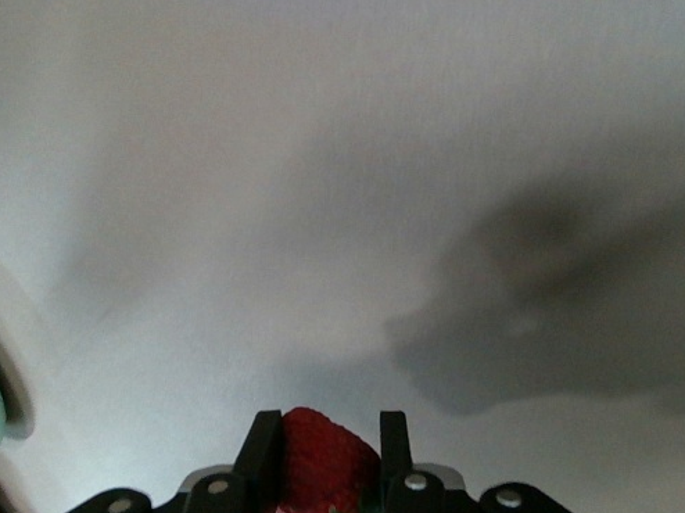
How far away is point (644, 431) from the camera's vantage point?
14.3 centimetres

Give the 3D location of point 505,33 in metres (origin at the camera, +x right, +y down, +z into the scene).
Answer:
(0.036, -0.049, 0.114)

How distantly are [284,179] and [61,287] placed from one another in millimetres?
173

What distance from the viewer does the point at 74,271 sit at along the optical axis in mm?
264

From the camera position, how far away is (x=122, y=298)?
0.827 ft

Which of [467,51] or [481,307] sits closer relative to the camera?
[467,51]

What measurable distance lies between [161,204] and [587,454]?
0.168 meters

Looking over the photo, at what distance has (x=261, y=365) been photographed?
21.9 centimetres

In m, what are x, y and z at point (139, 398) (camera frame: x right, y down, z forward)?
(-0.108, 0.075, 0.291)

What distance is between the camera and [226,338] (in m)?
0.223

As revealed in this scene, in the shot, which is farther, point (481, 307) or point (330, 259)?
point (330, 259)

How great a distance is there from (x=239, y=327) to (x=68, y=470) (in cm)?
28.3

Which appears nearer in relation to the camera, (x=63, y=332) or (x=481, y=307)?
(x=481, y=307)

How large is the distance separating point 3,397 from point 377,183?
1.280ft

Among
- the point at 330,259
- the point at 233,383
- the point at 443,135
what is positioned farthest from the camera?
the point at 233,383

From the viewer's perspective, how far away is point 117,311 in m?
0.260

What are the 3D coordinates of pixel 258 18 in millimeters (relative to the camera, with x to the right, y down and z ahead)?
(-23, -65, 146)

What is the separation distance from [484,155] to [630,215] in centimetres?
3.6

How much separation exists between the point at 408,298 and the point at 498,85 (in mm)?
69

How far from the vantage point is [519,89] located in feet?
0.388

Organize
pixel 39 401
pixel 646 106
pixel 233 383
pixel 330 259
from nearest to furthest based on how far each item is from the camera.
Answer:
pixel 646 106
pixel 330 259
pixel 233 383
pixel 39 401

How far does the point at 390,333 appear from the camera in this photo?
17.4 cm

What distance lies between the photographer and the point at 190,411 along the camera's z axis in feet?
0.875
